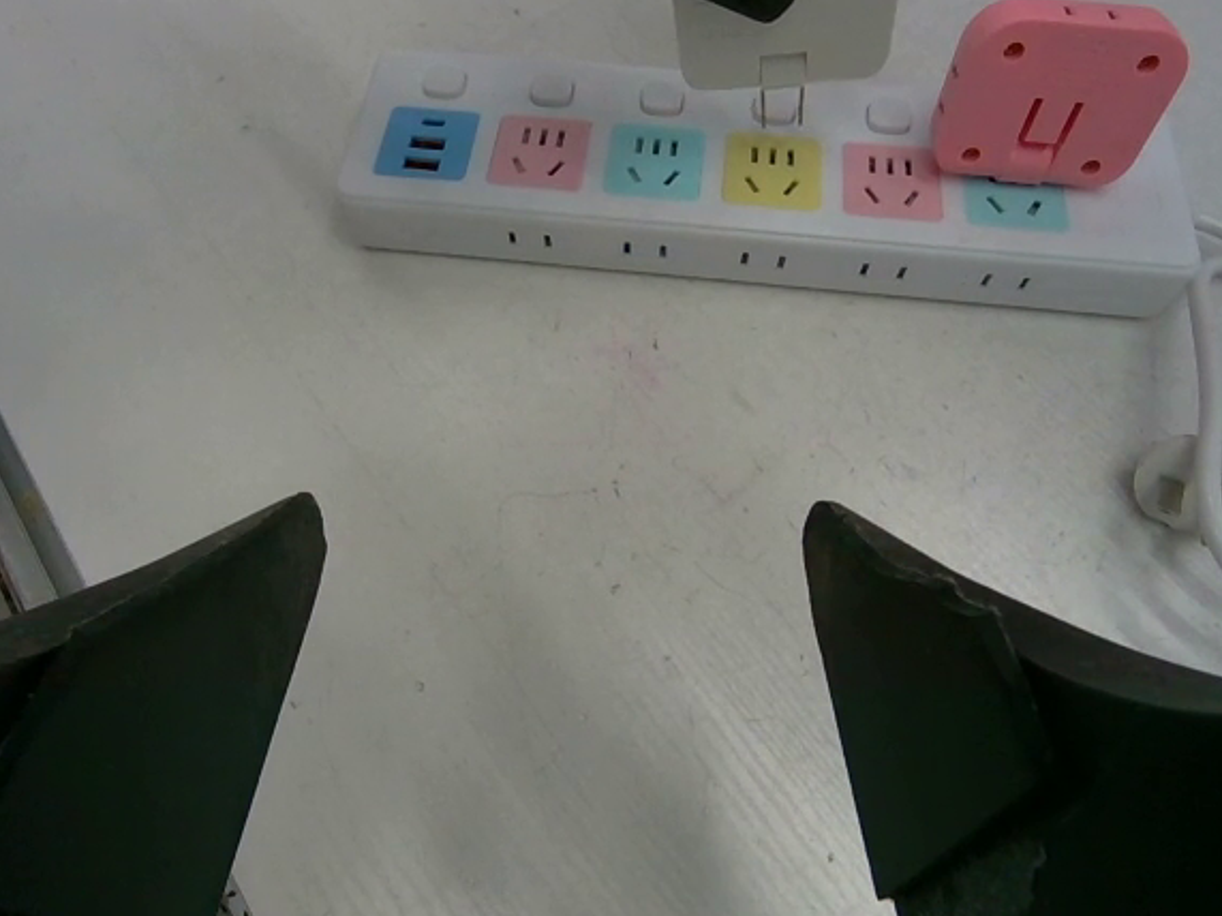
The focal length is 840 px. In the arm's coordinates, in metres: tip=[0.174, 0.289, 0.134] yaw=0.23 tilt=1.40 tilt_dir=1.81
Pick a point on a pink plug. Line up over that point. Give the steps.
Pink plug: pixel (1058, 88)
Going straight down, the gripper lands at: (589, 673)
Offset right in the picture ≈ 0.148 m
Offset up in the picture ≈ 0.162 m
Picture right, in the arm's axes = (cos(yaw), sin(yaw)) = (cos(0.23), sin(0.23)) = (0.974, 0.228)
Picture up, in the arm's axes = (-sin(yaw), cos(yaw)) = (-0.228, 0.974)
Move = offset right × picture right + offset up × picture up = 0.148 × (0.974, 0.228) + 0.162 × (-0.228, 0.974) = (0.107, 0.192) m
Goal = tip + move = (0.174, 0.289) + (0.107, 0.192) = (0.281, 0.481) m
Distance to move = √(0.107² + 0.192²) = 0.220 m
Lined up before moving (within 0.02 m)? 0.220 ≥ 0.02, so no
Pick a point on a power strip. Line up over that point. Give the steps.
Power strip: pixel (521, 159)
Going straight down, the gripper lands at: (589, 673)
Offset right in the picture ≈ -0.025 m
Offset up in the picture ≈ 0.174 m
Picture right, in the arm's axes = (cos(yaw), sin(yaw)) = (cos(0.23), sin(0.23)) = (0.974, 0.228)
Picture up, in the arm's axes = (-sin(yaw), cos(yaw)) = (-0.228, 0.974)
Move = offset right × picture right + offset up × picture up = -0.025 × (0.974, 0.228) + 0.174 × (-0.228, 0.974) = (-0.064, 0.164) m
Goal = tip + move = (0.174, 0.289) + (-0.064, 0.164) = (0.110, 0.453) m
Distance to move = √((-0.064)² + 0.164²) = 0.176 m
Lined up before moving (within 0.02 m)? 0.176 ≥ 0.02, so no
